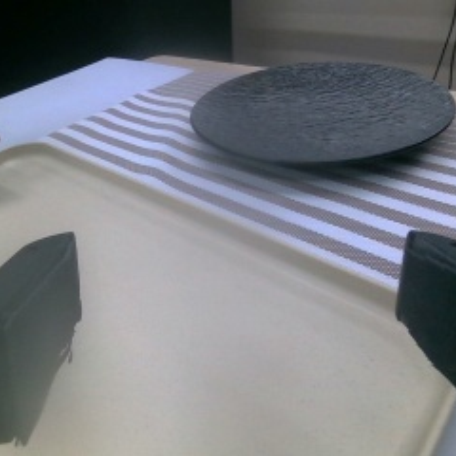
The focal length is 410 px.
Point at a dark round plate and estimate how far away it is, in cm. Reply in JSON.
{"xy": [303, 113], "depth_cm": 36.4}
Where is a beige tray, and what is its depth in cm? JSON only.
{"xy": [247, 354], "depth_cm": 17.9}
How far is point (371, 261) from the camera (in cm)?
21.7
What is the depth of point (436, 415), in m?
0.14
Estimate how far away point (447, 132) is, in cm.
32.0
